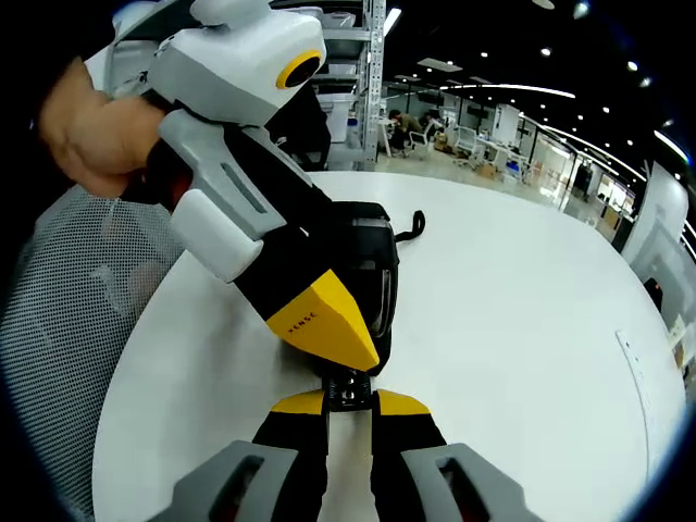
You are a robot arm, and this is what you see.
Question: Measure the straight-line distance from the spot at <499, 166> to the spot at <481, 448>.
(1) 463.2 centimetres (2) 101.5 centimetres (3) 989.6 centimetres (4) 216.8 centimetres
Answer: (1) 463.2 centimetres

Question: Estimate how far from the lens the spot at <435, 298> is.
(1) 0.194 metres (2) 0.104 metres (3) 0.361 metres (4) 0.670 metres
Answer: (1) 0.194 metres

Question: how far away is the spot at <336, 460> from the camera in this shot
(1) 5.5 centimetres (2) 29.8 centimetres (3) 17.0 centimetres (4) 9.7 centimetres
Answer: (4) 9.7 centimetres

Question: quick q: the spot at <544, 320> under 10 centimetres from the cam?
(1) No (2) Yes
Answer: (1) No

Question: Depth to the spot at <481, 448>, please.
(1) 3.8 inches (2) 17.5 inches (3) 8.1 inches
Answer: (1) 3.8 inches

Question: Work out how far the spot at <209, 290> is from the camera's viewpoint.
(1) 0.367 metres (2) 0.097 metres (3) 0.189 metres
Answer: (3) 0.189 metres

